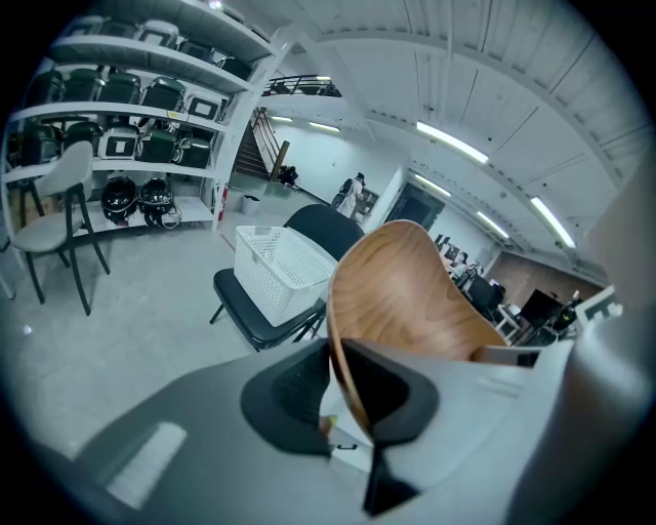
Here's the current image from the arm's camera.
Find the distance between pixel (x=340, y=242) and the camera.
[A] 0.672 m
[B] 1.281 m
A
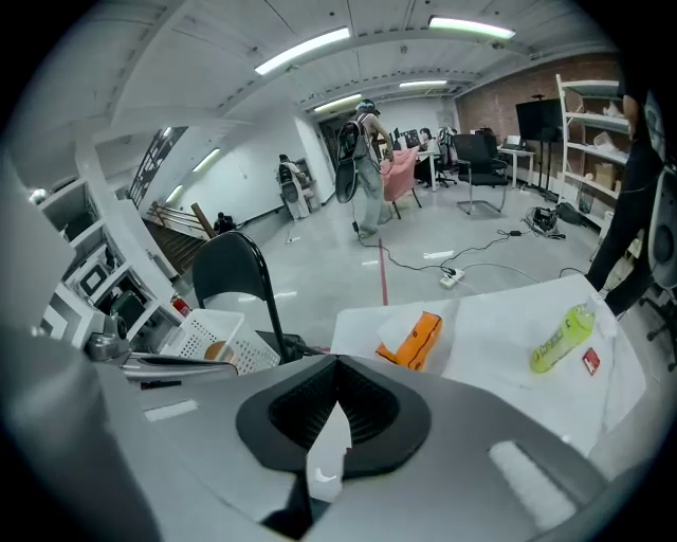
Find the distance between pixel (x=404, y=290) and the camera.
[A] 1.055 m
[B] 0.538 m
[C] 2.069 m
A
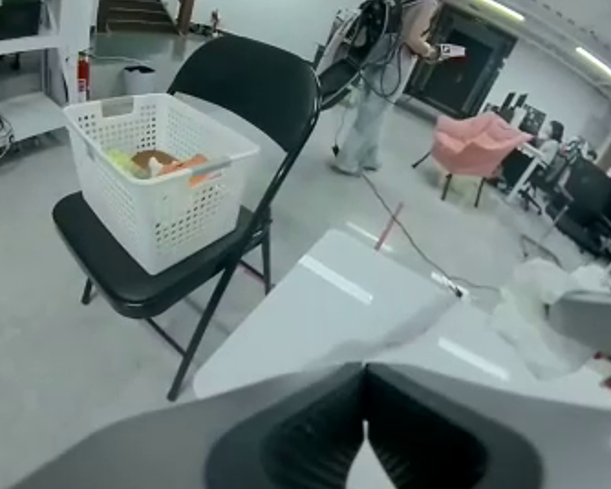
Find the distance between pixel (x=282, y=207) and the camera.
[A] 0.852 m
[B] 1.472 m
B
